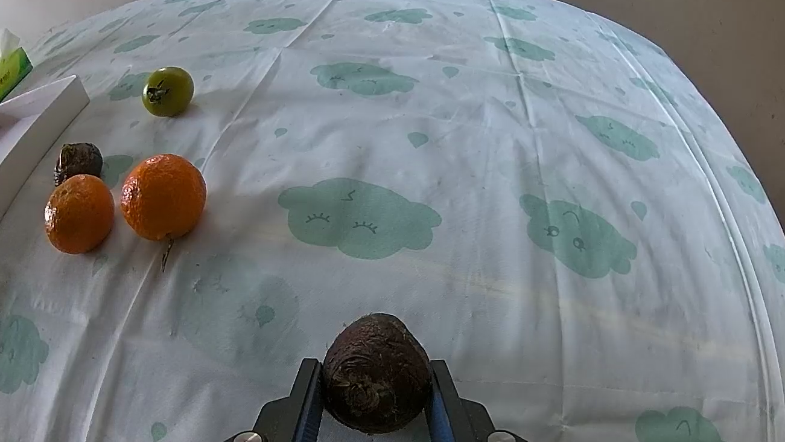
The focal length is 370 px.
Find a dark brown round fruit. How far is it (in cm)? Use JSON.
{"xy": [376, 374], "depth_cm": 10.2}
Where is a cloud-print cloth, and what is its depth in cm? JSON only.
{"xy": [500, 170], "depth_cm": 18.1}
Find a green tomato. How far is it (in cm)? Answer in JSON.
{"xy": [168, 91], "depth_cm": 19.3}
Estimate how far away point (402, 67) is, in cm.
23.7
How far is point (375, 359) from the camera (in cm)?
10.3
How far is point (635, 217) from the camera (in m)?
0.169
